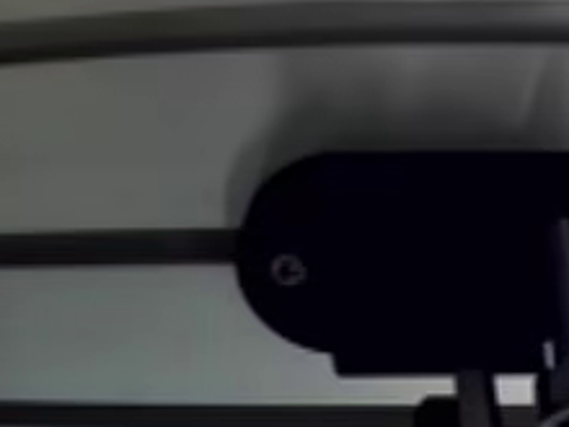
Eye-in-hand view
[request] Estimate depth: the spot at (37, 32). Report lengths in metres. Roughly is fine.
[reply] approx. 0.21 metres
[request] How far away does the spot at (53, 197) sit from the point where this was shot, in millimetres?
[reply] approx. 218 millimetres
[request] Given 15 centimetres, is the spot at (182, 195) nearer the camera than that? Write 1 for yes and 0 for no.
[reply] 0
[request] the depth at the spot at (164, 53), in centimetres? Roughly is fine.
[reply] approx. 20 centimetres
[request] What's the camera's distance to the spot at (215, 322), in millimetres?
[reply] approx. 230 millimetres
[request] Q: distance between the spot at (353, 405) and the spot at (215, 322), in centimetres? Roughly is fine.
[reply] approx. 4 centimetres
